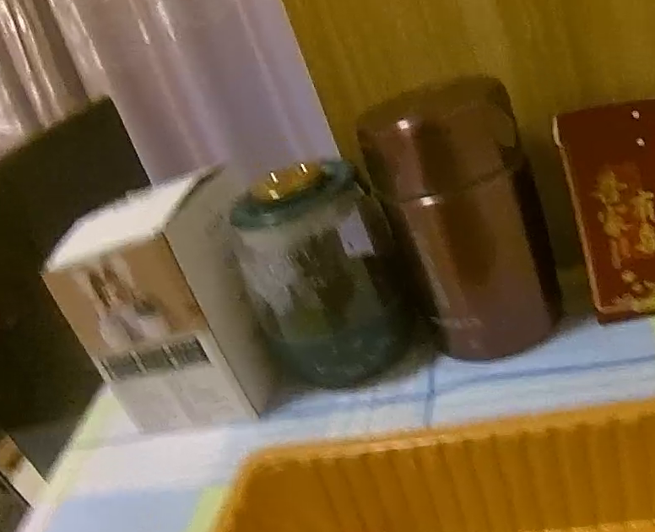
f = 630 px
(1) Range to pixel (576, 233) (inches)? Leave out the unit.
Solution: 19.0
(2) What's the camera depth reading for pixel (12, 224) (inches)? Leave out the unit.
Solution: 28.5
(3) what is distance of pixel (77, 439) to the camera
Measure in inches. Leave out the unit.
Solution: 24.0
